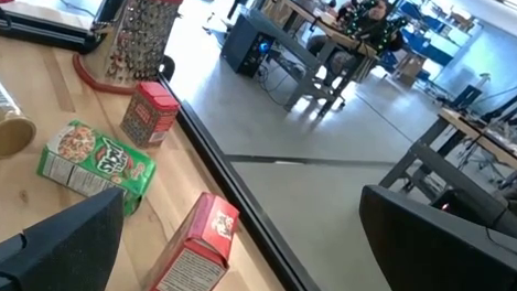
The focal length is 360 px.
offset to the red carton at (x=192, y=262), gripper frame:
Left: 3.1 cm, down: 13.2 cm, forward: 13.7 cm.
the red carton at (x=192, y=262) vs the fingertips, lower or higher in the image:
Lower.
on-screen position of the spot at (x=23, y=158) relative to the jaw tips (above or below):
Above.
